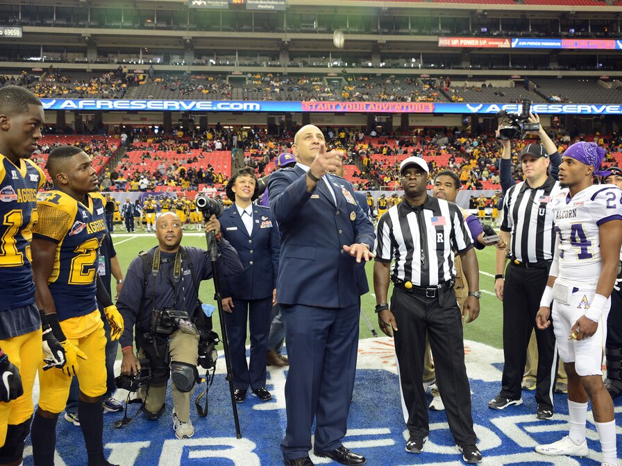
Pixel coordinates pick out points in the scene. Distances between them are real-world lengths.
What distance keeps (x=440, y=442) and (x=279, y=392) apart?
166cm

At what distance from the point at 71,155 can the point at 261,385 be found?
261 cm

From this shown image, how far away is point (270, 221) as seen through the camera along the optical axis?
502 centimetres

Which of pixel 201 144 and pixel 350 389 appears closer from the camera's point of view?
pixel 350 389

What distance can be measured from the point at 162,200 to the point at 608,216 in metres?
21.9

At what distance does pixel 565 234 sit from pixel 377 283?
1.39 m

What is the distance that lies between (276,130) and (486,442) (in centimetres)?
3775

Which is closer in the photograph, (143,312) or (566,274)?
(566,274)

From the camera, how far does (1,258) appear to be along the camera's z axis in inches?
102

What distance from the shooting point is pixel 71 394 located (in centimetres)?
433

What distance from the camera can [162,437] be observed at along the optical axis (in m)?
3.85

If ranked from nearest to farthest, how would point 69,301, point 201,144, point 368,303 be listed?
point 69,301, point 368,303, point 201,144

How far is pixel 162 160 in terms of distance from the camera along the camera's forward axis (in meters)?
33.5

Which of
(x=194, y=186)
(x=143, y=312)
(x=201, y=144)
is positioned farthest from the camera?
(x=201, y=144)

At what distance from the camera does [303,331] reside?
11.2ft

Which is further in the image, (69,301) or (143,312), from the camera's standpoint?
(143,312)

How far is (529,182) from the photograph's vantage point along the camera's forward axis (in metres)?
4.43

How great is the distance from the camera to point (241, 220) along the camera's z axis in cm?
493

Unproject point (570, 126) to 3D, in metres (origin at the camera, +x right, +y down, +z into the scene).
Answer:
(22.10, -9.06, 41.21)

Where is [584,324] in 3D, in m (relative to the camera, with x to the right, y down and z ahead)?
(1.79, 0.60, 3.17)

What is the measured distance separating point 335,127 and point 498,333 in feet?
118

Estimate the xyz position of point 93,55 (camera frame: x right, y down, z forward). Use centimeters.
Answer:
(-1884, -1538, 4345)

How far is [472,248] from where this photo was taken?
398 centimetres
